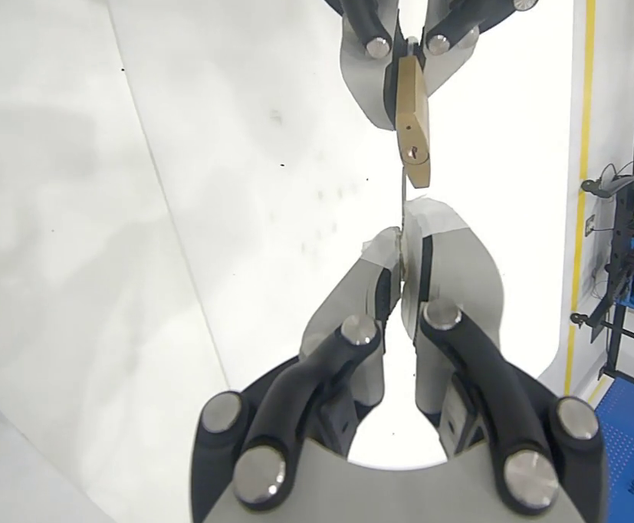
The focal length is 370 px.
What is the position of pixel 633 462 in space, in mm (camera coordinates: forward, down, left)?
(2354, 1530, -2324)

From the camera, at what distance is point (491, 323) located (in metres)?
0.10

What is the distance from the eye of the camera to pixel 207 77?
213mm

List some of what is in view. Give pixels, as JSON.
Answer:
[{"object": "lock", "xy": [415, 120]}, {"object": "key", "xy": [404, 194]}, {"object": "keyhole", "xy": [412, 152]}]

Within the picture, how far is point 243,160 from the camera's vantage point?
0.24 meters

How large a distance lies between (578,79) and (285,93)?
6.777 feet

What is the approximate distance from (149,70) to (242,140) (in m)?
0.06

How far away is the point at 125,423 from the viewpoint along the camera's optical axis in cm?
27.1

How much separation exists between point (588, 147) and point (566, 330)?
4.098ft

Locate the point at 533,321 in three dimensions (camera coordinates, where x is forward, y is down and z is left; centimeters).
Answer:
(51.8, 9.5, -33.2)

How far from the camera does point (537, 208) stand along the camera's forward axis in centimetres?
42.9

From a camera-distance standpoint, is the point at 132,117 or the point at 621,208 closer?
the point at 132,117

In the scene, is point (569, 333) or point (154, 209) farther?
point (569, 333)

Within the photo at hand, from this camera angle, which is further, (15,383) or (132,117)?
(15,383)

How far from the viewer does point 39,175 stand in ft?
0.65

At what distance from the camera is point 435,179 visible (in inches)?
12.69

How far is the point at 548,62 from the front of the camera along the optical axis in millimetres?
349

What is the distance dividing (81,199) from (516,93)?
38.6 cm
